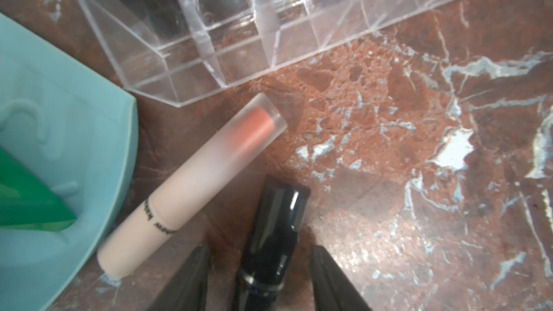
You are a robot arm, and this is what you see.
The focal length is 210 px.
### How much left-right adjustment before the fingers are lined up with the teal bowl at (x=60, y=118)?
3.7 in left

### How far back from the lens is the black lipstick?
3.2 in

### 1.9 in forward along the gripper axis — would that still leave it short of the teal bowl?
No

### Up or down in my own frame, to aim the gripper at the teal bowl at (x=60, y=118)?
Up

